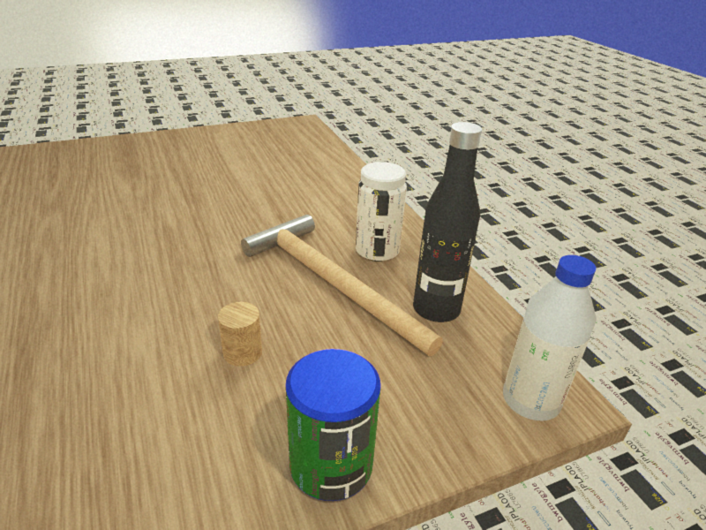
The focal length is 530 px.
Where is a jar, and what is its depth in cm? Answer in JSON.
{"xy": [380, 210], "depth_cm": 68.6}
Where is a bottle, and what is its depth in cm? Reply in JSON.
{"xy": [449, 230], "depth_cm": 56.6}
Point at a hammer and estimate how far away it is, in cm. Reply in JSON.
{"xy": [341, 280], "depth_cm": 66.3}
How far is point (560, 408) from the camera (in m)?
0.526
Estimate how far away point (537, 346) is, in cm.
47.9
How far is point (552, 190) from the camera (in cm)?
270.0
